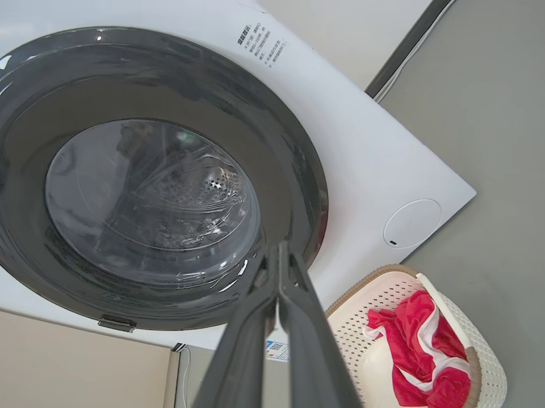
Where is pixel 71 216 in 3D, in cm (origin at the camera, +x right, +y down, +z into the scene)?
(-30.8, 1.9, 42.7)

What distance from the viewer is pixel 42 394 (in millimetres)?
1161

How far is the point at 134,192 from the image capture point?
1.491ft

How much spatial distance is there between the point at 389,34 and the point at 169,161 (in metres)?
0.81

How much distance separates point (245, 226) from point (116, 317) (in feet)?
0.96

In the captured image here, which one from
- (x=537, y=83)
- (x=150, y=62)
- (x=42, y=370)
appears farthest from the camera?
(x=42, y=370)

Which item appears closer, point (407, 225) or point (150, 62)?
point (150, 62)

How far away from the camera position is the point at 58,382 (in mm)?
1243

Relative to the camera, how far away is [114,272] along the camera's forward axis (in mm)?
481

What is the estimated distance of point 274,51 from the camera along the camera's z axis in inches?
13.50

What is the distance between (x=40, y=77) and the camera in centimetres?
29.4

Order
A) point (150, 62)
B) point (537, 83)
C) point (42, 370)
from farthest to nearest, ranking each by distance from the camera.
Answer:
point (42, 370)
point (537, 83)
point (150, 62)

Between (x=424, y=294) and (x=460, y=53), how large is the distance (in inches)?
25.72

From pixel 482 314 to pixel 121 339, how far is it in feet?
5.54

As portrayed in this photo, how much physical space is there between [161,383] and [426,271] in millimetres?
1534

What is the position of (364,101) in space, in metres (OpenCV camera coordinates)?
(0.123, -0.138, 0.389)

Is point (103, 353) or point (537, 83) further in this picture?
point (103, 353)

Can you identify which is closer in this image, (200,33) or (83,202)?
(200,33)

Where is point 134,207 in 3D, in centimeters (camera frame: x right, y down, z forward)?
(-23.0, 0.7, 47.0)

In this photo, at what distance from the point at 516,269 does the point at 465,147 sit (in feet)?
0.93

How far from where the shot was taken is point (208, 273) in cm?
51.6

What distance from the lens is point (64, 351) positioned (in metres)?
1.36

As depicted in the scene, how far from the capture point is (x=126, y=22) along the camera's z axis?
0.31m
